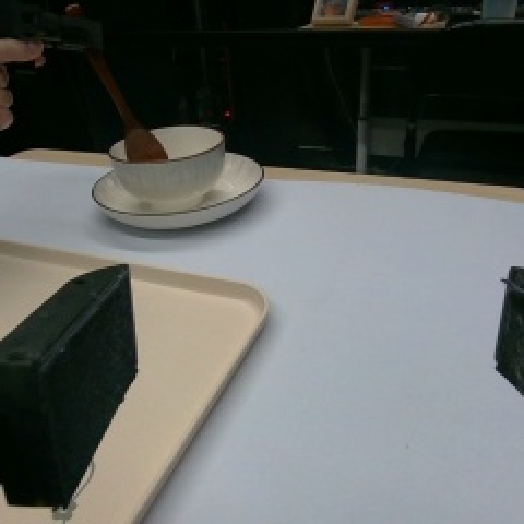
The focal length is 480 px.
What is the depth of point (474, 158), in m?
1.234
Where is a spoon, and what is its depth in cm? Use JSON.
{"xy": [145, 149], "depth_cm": 48.3}
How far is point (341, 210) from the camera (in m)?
0.489
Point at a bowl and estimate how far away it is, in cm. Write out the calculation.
Pixel: (171, 184)
Edges: (114, 168), (221, 168)
Span in pixels = 221 - 114 = 107 px
Real span: about 10.0 cm
Distance from the camera = focal length * real span / span in pixels = 480 * 10.0 / 107 = 44.9 cm
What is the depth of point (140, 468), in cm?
23.9
